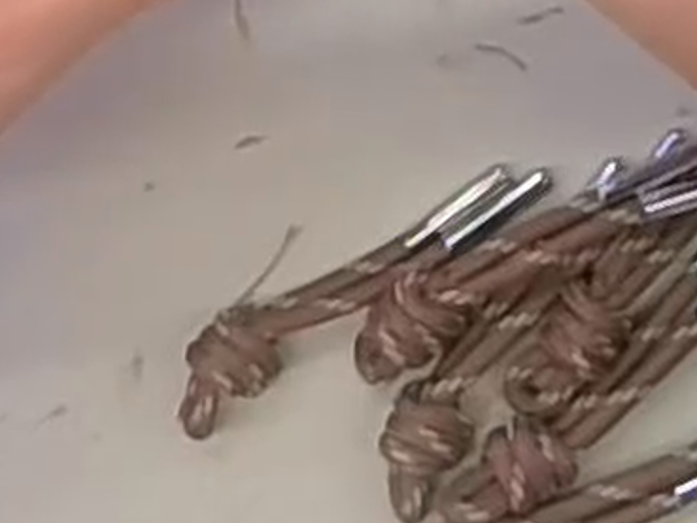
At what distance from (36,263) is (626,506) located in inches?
5.15

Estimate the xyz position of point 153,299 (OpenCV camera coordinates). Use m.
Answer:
(-0.041, 0.008, 0.295)

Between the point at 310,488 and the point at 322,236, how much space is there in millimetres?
52

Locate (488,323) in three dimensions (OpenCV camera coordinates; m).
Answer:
(0.028, 0.012, 0.278)

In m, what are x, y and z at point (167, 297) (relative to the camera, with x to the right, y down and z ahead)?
(-0.038, 0.008, 0.295)

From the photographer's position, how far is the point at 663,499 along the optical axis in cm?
27.3

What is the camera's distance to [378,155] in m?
0.288

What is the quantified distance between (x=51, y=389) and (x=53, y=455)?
1.4cm

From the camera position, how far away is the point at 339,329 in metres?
0.287

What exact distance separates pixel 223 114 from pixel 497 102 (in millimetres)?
56

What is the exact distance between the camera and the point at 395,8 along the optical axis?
28.8 cm

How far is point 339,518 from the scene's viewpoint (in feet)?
0.940

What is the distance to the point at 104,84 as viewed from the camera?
0.295 m

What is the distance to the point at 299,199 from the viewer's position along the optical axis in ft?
0.953

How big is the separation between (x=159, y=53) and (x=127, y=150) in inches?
0.83

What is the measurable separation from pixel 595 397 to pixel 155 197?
3.89 inches

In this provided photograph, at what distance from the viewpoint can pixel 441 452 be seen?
0.271m

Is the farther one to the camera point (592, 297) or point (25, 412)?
point (25, 412)

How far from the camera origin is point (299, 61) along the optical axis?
11.43 inches
